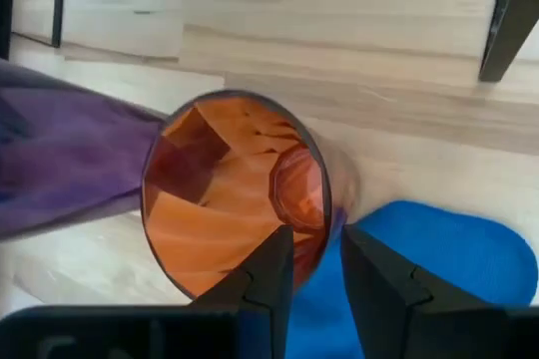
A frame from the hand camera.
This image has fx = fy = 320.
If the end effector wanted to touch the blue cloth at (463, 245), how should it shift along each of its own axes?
right 9.3 centimeters; down 4.8 centimeters; forward 7.0 centimeters

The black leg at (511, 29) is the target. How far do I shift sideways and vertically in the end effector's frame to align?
right 7.2 centimeters; up 6.7 centimeters

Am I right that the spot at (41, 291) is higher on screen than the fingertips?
no

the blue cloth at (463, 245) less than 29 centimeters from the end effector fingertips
yes

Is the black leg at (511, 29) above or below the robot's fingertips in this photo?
above

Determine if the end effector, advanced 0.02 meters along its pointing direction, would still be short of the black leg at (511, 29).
yes

